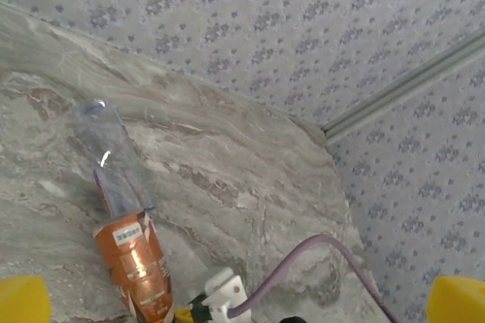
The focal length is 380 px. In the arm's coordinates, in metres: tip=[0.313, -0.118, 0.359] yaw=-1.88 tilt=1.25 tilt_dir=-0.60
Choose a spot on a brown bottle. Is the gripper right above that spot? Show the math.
Brown bottle: pixel (132, 261)
Where the gripper would land: below the picture
Error right in the picture ≈ 0.088 m
Error up in the picture ≈ 0.122 m
Picture right, in the arm's axes = (cos(yaw), sin(yaw)) = (cos(-1.88), sin(-1.88)) = (-0.304, -0.953)
Picture up, in the arm's axes = (-sin(yaw), cos(yaw)) = (0.953, -0.304)
Move = error right × picture right + error up × picture up = 0.088 × (-0.304, -0.953) + 0.122 × (0.953, -0.304) = (0.090, -0.121) m
Goal = tip + move = (0.313, -0.118) + (0.090, -0.121) = (0.403, -0.239) m
Length of the move = √(0.090² + (-0.121)²) = 0.151 m
Lined up (within 0.02 m)? 0.151 ≥ 0.02, so no
